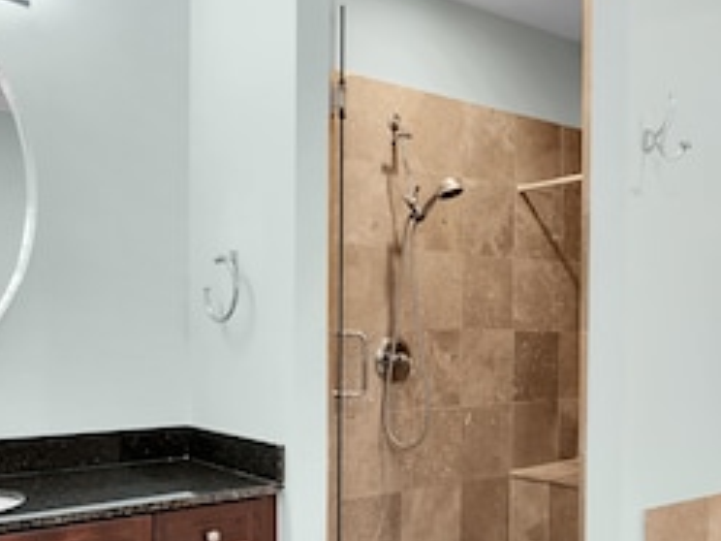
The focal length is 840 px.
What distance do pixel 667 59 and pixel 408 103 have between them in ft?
3.83

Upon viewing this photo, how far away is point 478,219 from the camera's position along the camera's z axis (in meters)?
3.48

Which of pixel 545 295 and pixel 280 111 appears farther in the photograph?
pixel 545 295

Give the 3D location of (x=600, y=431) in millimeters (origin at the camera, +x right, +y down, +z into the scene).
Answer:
(627, 428, 2163)

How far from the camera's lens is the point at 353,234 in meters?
3.14

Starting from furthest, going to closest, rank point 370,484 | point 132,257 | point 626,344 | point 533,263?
point 533,263 → point 370,484 → point 132,257 → point 626,344

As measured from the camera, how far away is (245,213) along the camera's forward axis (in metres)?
2.47

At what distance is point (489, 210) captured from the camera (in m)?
3.52

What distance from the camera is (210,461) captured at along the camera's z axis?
2.58 m

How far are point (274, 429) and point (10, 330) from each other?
830mm

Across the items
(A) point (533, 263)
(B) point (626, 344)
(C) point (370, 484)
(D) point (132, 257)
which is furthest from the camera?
(A) point (533, 263)

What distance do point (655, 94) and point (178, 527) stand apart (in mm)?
1709

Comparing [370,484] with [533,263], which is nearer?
[370,484]

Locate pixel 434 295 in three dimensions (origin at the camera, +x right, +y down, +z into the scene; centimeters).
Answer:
(29, 11, 332)

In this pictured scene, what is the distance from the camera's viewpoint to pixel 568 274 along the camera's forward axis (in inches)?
148

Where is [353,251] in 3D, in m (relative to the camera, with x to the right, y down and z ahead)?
(-0.03, -0.06, 3.11)

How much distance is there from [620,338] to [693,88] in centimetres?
77

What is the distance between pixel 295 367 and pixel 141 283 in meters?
0.69

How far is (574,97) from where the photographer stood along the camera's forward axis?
393cm

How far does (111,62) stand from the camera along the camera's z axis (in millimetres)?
2642

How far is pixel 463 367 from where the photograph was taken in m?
3.38

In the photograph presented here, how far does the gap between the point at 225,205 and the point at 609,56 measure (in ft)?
3.80
